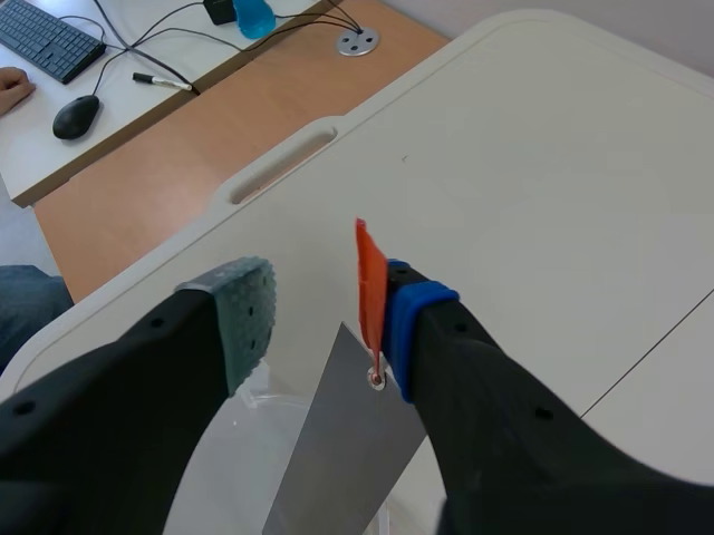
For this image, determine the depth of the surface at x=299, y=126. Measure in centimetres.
67.8cm
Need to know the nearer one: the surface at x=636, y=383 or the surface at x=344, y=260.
the surface at x=636, y=383
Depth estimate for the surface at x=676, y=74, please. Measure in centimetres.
32.4cm
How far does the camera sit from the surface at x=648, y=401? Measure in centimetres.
22.7cm
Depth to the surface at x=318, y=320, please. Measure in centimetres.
28.4cm
